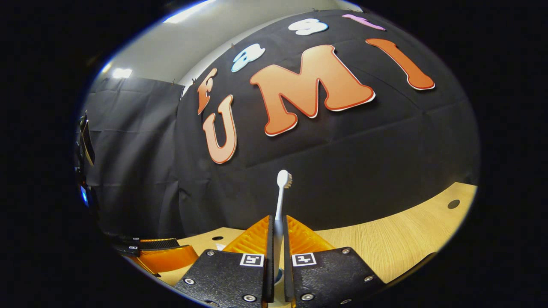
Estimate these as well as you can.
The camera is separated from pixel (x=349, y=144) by 0.321 m.
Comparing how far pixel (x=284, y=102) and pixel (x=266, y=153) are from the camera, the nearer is pixel (x=284, y=102).
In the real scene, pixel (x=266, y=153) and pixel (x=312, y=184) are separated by 0.180 m, point to point.
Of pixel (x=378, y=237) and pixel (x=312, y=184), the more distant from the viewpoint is pixel (x=312, y=184).
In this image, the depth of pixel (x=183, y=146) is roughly 0.807 m.
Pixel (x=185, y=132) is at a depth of 0.806 m.
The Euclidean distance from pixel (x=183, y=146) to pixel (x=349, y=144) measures 0.942 m.
